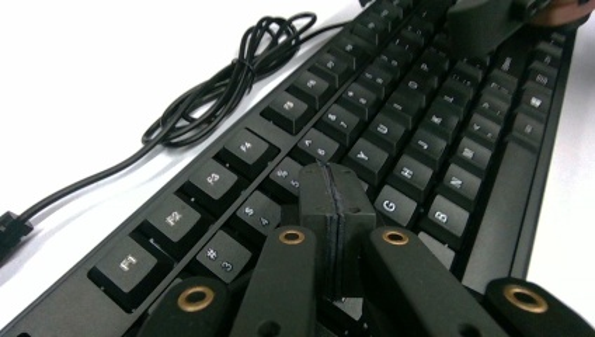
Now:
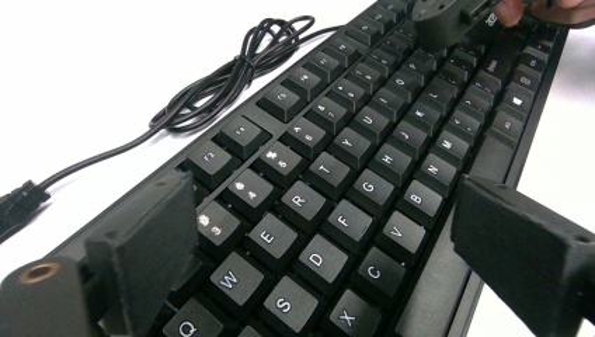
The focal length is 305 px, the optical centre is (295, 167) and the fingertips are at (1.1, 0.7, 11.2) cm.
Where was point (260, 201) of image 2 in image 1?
[273, 228]
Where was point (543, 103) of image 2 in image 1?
[561, 103]
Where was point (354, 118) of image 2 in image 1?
[368, 127]
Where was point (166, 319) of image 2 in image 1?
out of view
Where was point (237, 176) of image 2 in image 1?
[246, 199]
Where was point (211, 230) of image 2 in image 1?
[220, 266]
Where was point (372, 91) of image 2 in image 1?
[384, 96]
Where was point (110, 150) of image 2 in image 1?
[100, 172]
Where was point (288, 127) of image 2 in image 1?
[297, 139]
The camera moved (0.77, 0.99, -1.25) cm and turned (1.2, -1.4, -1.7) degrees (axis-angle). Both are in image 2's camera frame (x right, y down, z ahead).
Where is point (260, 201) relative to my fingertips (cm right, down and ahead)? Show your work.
Match in image 1: (273, 228)
Lens distortion: small
Corrected for the turn = (273, 228) rotated by (-1.2, 1.4, 1.7) degrees = (278, 234)
Parallax in y = 234 - 201 = 33 px
Pixels from centre = 234 - 167 = 67 px
Depth = (focal length × move down - pixels from centre × move ahead) / parallax = (305 × 0.99 - 67 × (-1.25)) / 33 = (301.95 - (-83.75)) / 33 = 385.7 / 33 = 11.7 cm
Right of the camera = (x - centre x) × depth / focal length = (260 - 295) × 11.7 / 305 = -1.3 cm
Down from the camera = (y - centre y) × depth / focal length = (201 - 167) × 11.7 / 305 = 1.3 cm
Offset = (right, down, depth) - fingertips = (-1.3, 1.3, 11.7) - (1.1, 0.7, 11.2) = (-2.4, 0.6, 0.5) cm
Is that point where the fingertips would close? maybe
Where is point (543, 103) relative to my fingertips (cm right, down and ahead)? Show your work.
Match in image 1: (561, 103)
Lens distortion: small
Corrected for the turn = (561, 103) rotated by (-1.2, 1.4, 1.7) degrees = (575, 116)
Parallax in x = 575 - 543 = 32 px
Pixels from centre = 575 - 295 = 280 px
Depth = (focal length × move right - pixels from centre × move ahead) / parallax = (305 × 0.77 - 280 × (-1.25)) / 32 = (234.85 - (-350)) / 32 = 584.85 / 32 = 18.3 cm
Right of the camera ≈ 15.1 cm
Down from the camera ≈ -3.9 cm
Offset = (right, down, depth) - fingertips = (15.1, -3.9, 18.3) - (1.1, 0.7, 11.2) = (14.0, -4.6, 7.1) cm
Is that point where the fingertips would close? no
